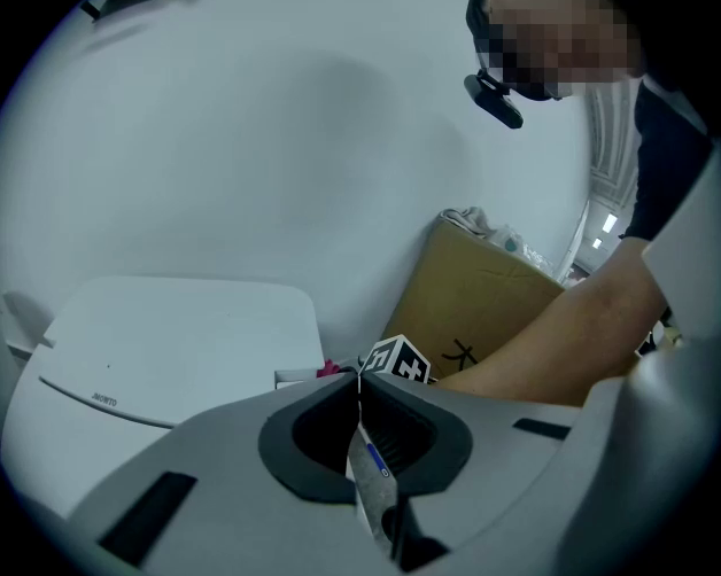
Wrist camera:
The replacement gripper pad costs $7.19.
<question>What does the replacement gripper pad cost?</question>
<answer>The replacement gripper pad costs $7.19.</answer>
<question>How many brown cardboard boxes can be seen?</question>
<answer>There is one brown cardboard box.</answer>
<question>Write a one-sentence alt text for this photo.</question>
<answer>A fisheye view past a gripper shows a person reaching down beside a cardboard box and a white lidded container against a pale wall.</answer>
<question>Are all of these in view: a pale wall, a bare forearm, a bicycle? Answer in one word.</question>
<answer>No</answer>
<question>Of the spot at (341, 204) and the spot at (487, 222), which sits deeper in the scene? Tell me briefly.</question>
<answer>The spot at (487, 222) is more distant.</answer>
